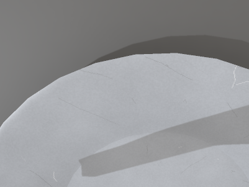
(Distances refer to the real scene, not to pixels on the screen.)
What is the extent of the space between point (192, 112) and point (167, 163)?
1.20 inches

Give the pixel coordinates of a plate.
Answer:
[160, 164]

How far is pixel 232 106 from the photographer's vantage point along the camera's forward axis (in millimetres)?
118

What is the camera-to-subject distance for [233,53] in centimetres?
12.4

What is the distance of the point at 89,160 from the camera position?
0.139 m

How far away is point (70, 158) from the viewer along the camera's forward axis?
0.446ft

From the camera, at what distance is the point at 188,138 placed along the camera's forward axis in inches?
5.21

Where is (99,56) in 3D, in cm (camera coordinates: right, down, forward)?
(-1.1, -1.6, 12.9)

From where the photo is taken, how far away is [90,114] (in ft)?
0.407

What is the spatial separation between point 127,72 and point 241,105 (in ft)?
0.158

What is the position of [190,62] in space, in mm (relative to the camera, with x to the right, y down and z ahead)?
(25, -12, 109)

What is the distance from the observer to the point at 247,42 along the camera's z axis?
0.401ft

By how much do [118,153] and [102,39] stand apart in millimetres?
53

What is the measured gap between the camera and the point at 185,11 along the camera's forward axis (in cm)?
12.1
